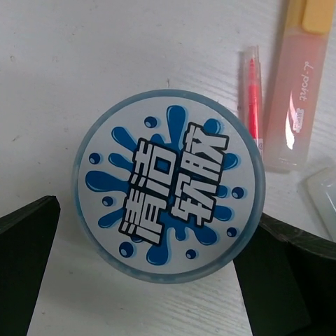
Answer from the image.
- How far left/right must the TCP travel to sit in line with the thin pink pen at 252,91 (cm)?
- 6.3 centimeters right
- How far left/right must the TCP travel to sit in line with the pink marker at 299,84 (cm)?
- 8.6 centimeters right
- How far left/right must the TCP travel to sit in line with the round blue-and-white tub at 169,185 (cm)?
- 1.2 centimeters right
- How far ahead along the tool axis is the thin pink pen at 252,91 from the TCP (cm)?
- ~5.0 centimeters
- How far does the pink marker at 299,84 lie from the point of view of this shot (cm)?
- ~14.7 centimeters
